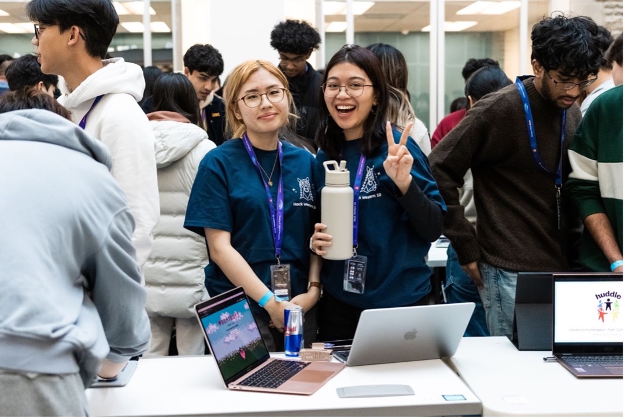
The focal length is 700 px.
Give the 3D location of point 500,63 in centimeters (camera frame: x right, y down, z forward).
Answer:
(207, -159, 769)

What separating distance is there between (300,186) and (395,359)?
63 cm

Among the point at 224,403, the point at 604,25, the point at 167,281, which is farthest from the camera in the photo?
the point at 604,25

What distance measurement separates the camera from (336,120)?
2.31m

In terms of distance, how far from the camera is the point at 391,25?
7523 mm

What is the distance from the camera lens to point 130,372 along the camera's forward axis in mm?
2021

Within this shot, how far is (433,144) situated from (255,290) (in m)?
2.95

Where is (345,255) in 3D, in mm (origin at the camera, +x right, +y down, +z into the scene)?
(100, 139, 2125)

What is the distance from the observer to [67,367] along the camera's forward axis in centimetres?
132

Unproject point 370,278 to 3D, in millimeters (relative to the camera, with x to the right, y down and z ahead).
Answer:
(184, 218, 2230)

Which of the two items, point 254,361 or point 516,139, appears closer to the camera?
point 254,361

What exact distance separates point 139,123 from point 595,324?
148 centimetres

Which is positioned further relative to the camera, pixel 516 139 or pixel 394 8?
pixel 394 8

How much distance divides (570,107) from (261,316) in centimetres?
136

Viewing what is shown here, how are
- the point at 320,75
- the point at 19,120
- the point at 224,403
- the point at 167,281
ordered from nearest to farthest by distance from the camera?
the point at 19,120 < the point at 224,403 < the point at 167,281 < the point at 320,75

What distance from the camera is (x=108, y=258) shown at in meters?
1.38

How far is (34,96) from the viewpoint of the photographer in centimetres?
145

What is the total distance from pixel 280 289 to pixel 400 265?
39 cm

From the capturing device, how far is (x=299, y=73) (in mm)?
4051

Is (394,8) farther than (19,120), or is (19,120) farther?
(394,8)

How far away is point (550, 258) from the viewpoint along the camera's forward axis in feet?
8.10

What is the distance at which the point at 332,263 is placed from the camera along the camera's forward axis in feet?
7.48

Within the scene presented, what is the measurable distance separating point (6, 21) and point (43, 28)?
587cm
